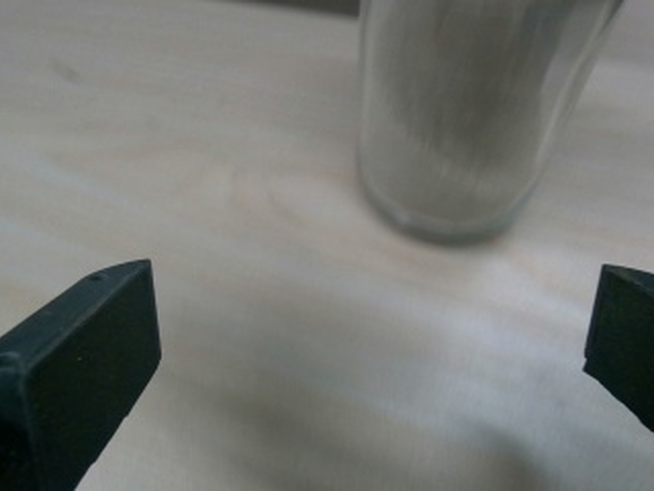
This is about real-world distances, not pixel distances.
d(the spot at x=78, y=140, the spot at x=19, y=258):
3.2 inches
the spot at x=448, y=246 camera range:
8.1 inches
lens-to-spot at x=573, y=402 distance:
6.4 inches
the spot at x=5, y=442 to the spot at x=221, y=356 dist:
4.7 inches
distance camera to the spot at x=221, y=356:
6.8 inches
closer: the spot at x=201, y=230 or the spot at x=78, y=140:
the spot at x=201, y=230
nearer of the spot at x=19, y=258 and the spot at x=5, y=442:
the spot at x=5, y=442
